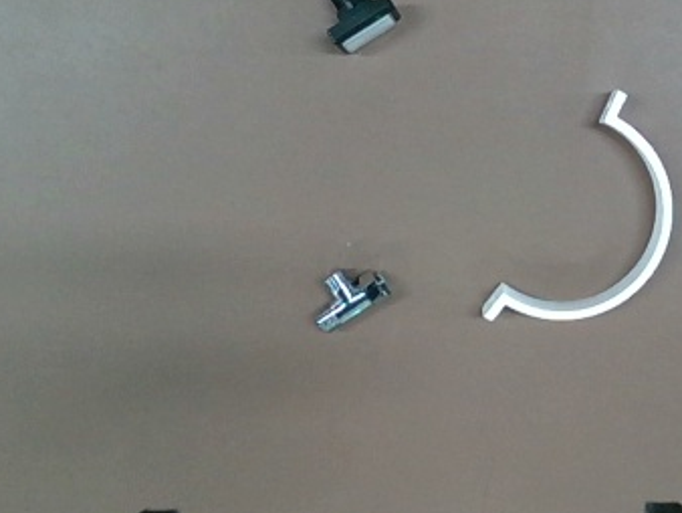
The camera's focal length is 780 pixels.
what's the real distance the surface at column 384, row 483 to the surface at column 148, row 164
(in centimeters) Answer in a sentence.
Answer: The Euclidean distance from the surface at column 384, row 483 to the surface at column 148, row 164 measures 31.0 centimeters.
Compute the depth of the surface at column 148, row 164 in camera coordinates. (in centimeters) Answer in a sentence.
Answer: Looking through the camera, the surface at column 148, row 164 is about 61.9 centimeters away.
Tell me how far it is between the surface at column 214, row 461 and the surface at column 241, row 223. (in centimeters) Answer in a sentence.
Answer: The distance separating the surface at column 214, row 461 and the surface at column 241, row 223 is roughly 19.4 centimeters.
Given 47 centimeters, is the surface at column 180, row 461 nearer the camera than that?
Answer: no
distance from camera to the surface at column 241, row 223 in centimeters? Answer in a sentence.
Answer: The surface at column 241, row 223 is at a depth of 61.6 centimeters.
